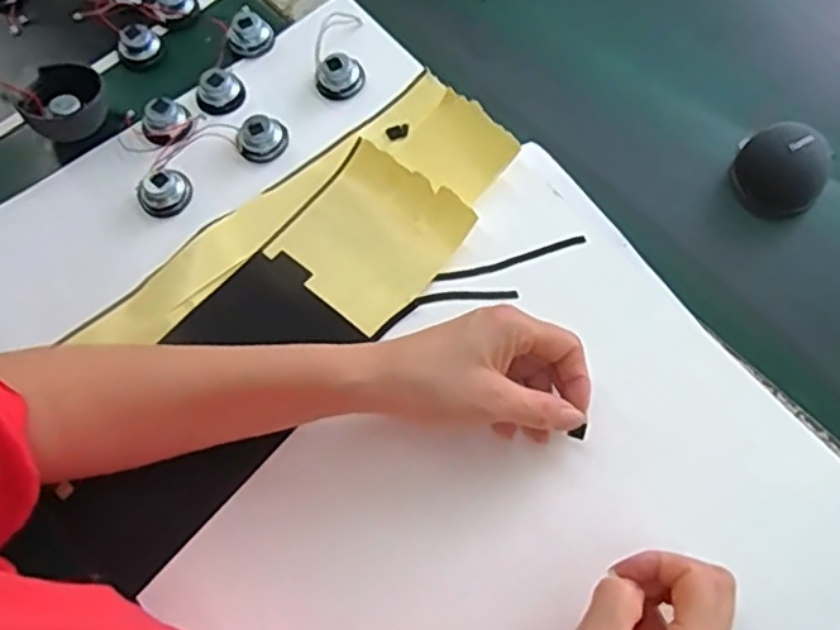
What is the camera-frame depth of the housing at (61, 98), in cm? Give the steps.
Edges: (19, 106), (108, 106)
Physical size parallel to the image plane ≈ 6.5 cm
Size in the image = 108 − 19 = 89 px
Focal length ≈ 750 px
Distance from the camera = focal length × physical size / size in the image = 750 × 6.5 / 89 = 54.8 cm
